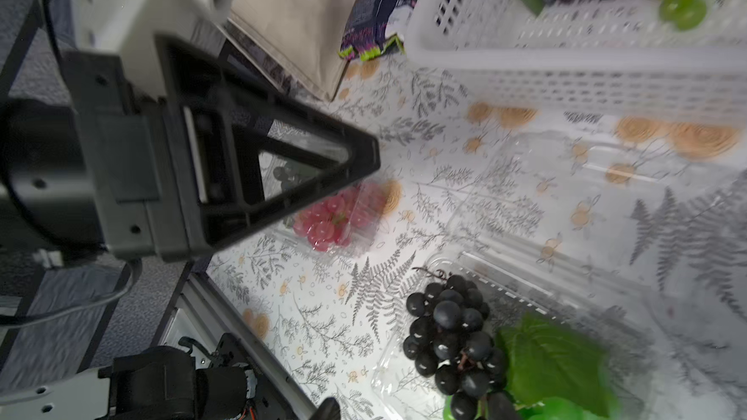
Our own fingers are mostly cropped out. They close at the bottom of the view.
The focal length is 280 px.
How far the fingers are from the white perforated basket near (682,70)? I estimate 197 mm.
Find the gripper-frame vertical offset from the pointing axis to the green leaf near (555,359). Shift 51 mm down.
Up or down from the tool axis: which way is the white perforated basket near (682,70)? Move the gripper up.
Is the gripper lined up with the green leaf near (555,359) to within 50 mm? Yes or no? no
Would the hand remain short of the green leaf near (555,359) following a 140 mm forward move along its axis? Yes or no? no
